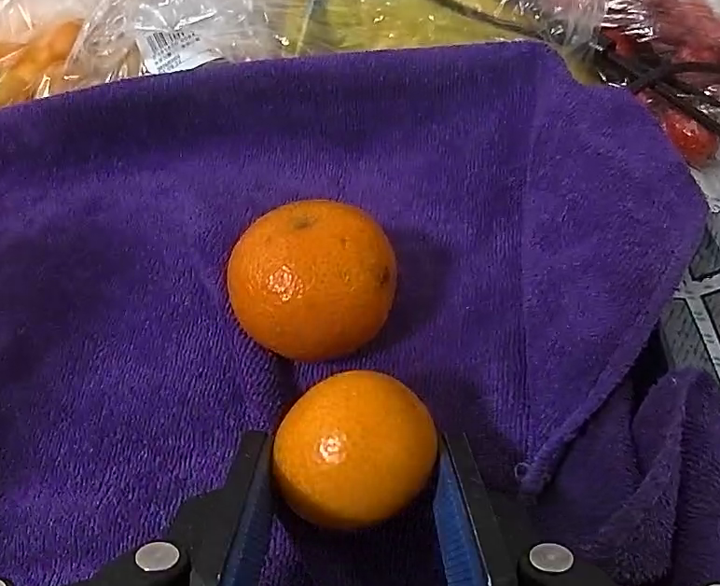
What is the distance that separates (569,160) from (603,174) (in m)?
0.01

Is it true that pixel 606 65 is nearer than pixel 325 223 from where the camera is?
No

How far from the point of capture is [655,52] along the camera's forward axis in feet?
0.62

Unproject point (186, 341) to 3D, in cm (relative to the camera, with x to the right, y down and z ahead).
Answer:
(-4.7, 1.3, 15.3)

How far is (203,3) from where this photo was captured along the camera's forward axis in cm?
21.1

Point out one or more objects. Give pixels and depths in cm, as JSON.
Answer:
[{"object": "purple towel", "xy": [82, 247], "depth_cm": 18.3}, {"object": "round mandarin", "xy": [355, 446], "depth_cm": 10.0}]

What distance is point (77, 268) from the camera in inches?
6.97

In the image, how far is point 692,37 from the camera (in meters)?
0.19

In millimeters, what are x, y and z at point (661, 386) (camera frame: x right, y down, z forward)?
(58, 18, 100)

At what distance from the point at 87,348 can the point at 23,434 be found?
0.106 feet

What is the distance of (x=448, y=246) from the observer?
0.17 metres

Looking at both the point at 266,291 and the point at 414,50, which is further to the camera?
the point at 414,50

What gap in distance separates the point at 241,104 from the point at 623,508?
169 mm

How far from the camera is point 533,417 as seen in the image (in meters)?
0.12

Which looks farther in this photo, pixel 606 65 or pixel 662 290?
pixel 606 65

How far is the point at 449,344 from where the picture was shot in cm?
14.4

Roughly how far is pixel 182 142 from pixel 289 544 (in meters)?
0.14

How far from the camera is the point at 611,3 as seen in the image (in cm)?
18.9
